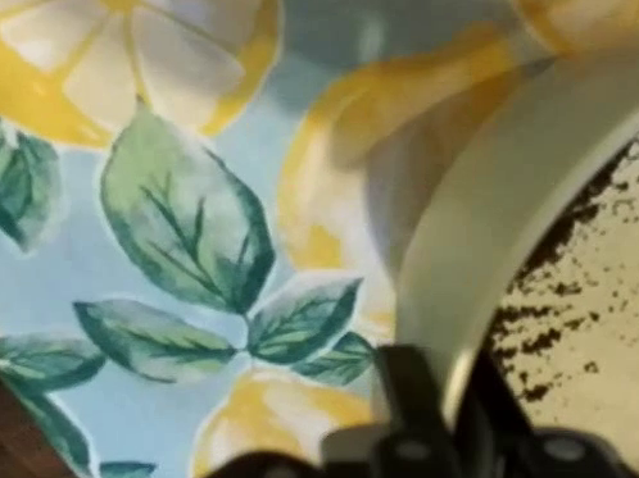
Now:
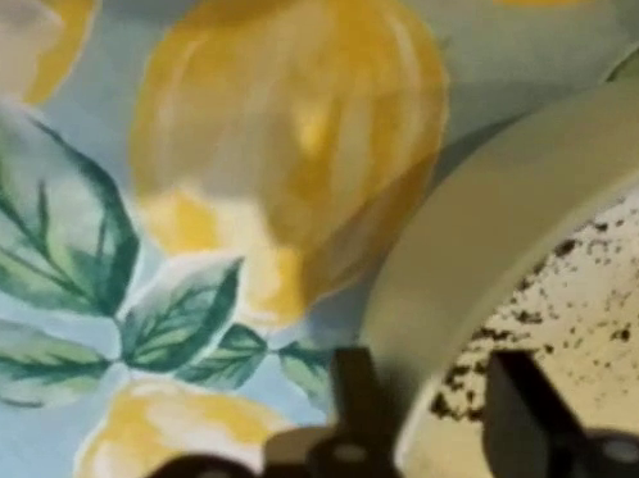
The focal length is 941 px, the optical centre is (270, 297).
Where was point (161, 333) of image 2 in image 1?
[283, 333]
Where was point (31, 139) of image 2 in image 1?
[200, 162]
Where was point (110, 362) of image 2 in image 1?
[237, 350]
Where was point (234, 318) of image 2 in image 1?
[349, 327]
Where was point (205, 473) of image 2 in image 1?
on the gripper
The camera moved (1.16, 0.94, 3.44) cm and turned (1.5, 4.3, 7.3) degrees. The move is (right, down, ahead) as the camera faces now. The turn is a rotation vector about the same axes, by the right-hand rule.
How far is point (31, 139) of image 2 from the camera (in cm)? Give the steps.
Match in image 1: (200, 162)
Lens distortion: small
Without the rotation = (200, 162) rotated by (-1.5, -4.3, -7.3) degrees = (114, 200)
Disparity in x = 114 - 31 = 83 px
Pixels from centre = 114 - 270 = -156 px
Depth = (focal length * move right - pixels from centre * move ahead) / disparity = (941 * 1.16 - (-156) * 3.44) / 83 = (1091.56 - (-536.64)) / 83 = 1628.2 / 83 = 19.6 cm
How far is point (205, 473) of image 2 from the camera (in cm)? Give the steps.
Match in image 1: it moves with the camera, so can't triangulate
Depth ~ 11.9 cm
